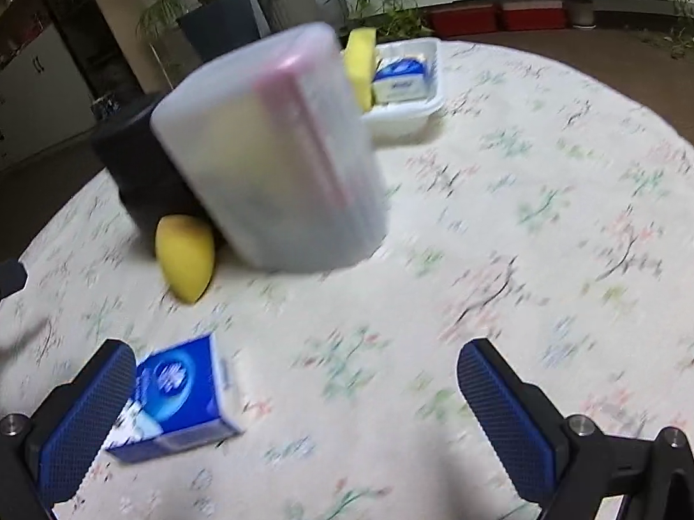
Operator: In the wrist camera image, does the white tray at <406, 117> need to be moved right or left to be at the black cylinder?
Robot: left
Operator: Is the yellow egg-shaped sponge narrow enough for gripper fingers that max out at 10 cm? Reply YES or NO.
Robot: YES.
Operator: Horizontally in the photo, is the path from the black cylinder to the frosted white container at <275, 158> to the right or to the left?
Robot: right
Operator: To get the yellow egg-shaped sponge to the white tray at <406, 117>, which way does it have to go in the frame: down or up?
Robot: up
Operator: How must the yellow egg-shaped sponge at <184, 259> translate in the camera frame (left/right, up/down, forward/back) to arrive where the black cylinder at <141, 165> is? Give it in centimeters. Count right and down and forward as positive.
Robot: (-3.5, -6.3, 1.0)
